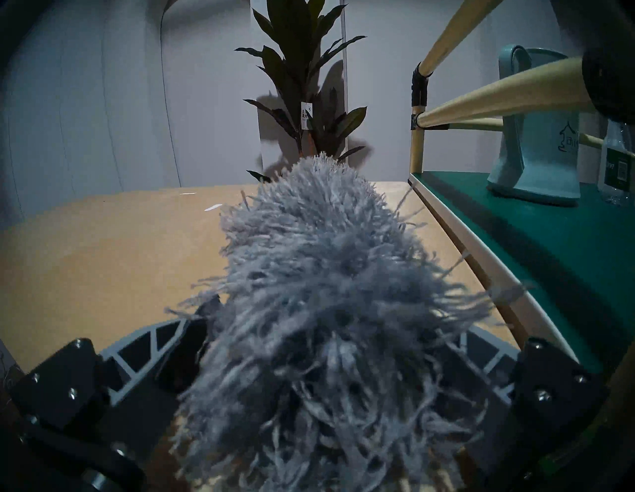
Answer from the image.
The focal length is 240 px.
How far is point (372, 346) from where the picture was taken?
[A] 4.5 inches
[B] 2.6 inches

[B]

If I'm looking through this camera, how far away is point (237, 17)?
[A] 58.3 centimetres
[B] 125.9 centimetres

[B]

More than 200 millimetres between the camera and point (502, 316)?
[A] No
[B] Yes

[A]

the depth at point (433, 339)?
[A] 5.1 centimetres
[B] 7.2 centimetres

[B]

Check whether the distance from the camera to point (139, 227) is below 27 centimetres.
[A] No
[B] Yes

[A]

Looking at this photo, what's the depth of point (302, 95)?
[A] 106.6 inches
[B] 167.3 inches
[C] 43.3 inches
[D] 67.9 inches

[C]

